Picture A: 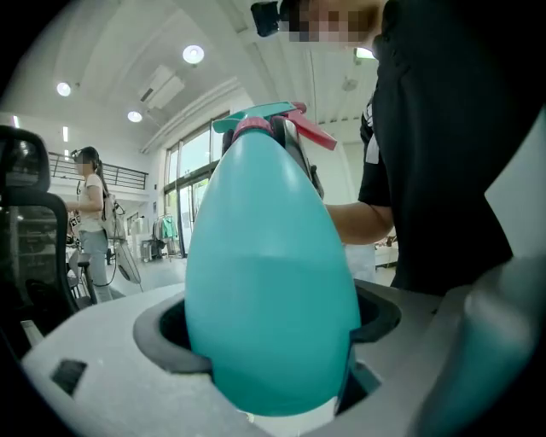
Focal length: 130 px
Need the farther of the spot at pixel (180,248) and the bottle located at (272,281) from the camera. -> the spot at pixel (180,248)
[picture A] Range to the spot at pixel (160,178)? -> 378 centimetres
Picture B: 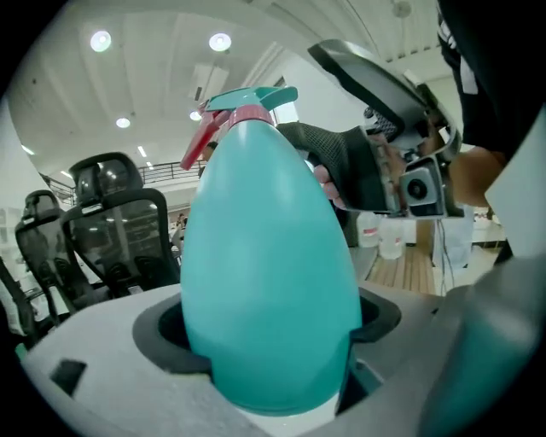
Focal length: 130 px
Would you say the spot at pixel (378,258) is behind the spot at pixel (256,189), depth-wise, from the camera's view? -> yes
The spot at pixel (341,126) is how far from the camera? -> 189 centimetres
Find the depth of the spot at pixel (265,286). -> 5 centimetres
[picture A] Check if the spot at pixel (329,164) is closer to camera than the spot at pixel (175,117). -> yes
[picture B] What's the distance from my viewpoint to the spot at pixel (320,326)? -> 5 centimetres
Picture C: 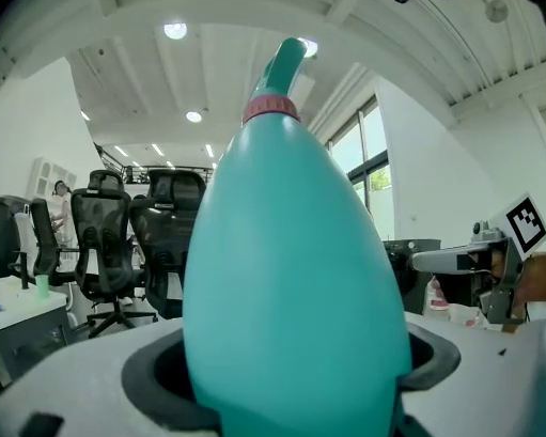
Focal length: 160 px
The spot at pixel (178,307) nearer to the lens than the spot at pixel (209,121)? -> yes
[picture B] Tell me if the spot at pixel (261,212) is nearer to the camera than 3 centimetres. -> no
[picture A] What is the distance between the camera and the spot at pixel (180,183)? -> 379 centimetres
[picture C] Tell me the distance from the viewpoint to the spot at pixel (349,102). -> 360 centimetres
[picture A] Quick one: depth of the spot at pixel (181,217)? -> 388 centimetres
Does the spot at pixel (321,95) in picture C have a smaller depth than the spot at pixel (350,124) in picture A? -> no
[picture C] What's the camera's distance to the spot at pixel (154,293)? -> 80 centimetres
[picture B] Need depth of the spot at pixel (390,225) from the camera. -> 115 centimetres
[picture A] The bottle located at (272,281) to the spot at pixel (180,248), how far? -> 509 centimetres
